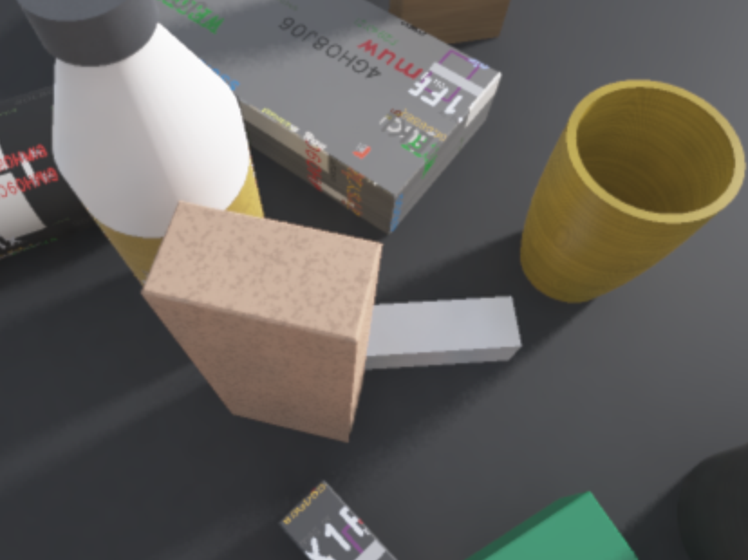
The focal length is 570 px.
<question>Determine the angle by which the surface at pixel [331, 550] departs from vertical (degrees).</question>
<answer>90°.</answer>
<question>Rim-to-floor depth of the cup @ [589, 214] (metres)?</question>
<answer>0.08 metres.</answer>
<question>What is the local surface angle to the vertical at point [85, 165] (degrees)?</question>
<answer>26°.</answer>
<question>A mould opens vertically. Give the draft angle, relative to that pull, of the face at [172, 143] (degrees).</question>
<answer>26°.</answer>
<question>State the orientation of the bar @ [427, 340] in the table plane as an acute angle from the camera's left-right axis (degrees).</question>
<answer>5°.</answer>
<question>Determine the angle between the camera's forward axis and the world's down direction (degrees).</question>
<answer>26°.</answer>
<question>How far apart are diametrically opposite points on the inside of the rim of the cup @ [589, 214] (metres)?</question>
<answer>0.06 metres.</answer>
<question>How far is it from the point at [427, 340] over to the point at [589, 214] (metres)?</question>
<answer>0.09 metres.</answer>
